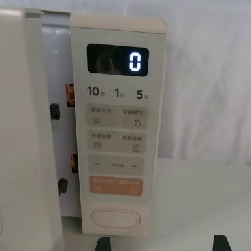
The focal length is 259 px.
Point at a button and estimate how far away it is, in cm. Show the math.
Location: (114, 219)
Endpoints: (90, 217), (140, 219)
Apparent size = sqrt((140 - 90)^2 + (219 - 217)^2) = 50 px
True size ≈ 6.5 cm
Depth = focal length * true size / apparent size = 259 * 6.5 / 50 = 33.7 cm
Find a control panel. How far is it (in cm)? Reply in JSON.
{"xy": [116, 125], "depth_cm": 27.7}
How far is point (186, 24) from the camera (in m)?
0.515
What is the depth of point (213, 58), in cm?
53.5
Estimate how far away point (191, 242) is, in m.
0.368
